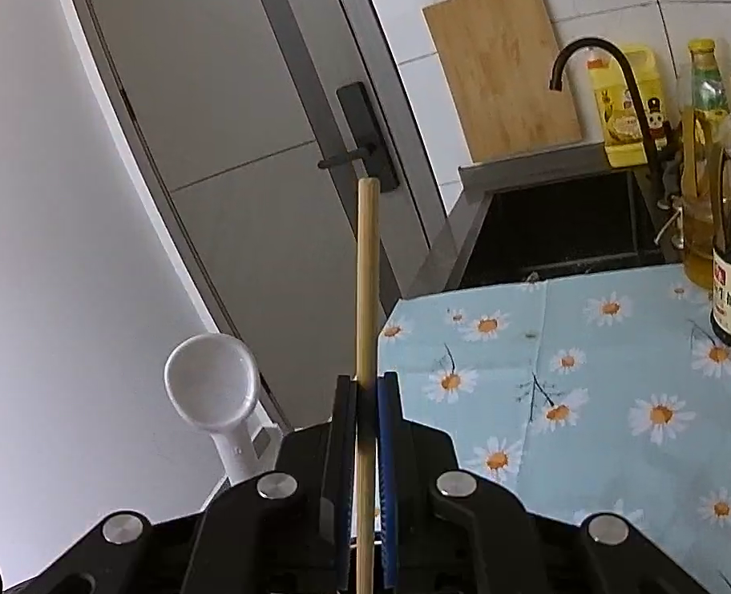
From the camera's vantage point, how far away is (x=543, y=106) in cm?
92.9

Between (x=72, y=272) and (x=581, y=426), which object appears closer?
(x=581, y=426)

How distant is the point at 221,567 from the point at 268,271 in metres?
1.486

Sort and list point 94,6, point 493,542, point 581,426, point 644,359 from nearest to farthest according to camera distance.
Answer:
point 493,542, point 581,426, point 644,359, point 94,6

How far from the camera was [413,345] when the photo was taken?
62.3 centimetres

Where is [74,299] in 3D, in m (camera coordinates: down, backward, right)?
(0.018, -1.283, -0.865)

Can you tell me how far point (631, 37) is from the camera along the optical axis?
0.790 m

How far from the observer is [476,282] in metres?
0.746

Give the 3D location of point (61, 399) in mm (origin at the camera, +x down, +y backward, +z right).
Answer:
(308, -1207, -875)

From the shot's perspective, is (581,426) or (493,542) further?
(581,426)

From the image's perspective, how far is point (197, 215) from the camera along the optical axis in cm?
150.3

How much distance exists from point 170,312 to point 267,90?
838 mm

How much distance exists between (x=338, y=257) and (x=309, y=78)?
0.508 meters

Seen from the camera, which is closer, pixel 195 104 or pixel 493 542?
pixel 493 542

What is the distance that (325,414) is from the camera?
1798 mm

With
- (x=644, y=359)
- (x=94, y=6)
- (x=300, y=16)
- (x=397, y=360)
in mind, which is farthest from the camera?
(x=94, y=6)

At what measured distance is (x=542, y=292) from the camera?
616mm

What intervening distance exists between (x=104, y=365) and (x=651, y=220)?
1464 mm

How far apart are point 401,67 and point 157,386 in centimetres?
123.6

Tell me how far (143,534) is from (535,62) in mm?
1043

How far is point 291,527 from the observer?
77 mm

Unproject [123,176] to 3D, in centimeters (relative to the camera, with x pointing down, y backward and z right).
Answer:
(-39.2, -146.4, -80.5)

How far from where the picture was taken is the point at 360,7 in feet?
3.199
